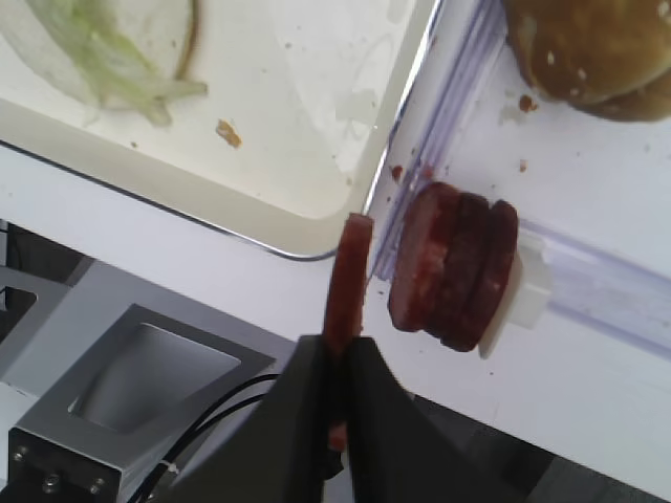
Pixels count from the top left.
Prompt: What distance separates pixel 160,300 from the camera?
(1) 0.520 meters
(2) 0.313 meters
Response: 1

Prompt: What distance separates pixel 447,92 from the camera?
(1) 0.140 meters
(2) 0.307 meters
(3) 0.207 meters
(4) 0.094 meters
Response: 3

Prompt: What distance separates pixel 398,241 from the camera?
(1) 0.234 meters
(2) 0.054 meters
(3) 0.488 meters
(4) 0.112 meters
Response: 1

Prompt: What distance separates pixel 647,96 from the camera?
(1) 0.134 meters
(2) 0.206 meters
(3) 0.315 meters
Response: 1

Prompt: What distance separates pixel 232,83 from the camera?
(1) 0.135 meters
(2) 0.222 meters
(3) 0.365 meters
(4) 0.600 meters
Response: 2

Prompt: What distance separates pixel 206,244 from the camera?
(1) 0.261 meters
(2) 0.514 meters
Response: 1

